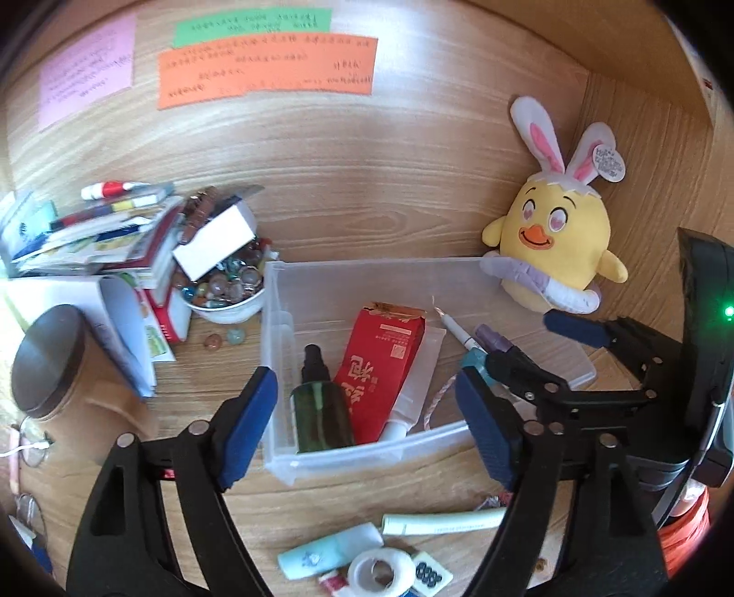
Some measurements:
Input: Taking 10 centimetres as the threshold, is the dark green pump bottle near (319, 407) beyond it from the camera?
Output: Yes
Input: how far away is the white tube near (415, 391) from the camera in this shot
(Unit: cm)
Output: Depth: 23 centimetres.
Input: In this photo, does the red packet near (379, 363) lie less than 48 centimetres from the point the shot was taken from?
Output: Yes
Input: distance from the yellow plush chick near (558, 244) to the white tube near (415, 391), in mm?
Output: Roughly 224 millimetres.
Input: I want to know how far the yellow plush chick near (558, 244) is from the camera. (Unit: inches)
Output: Estimated at 10 inches.
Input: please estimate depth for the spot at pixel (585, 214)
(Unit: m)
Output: Depth: 0.24 metres.
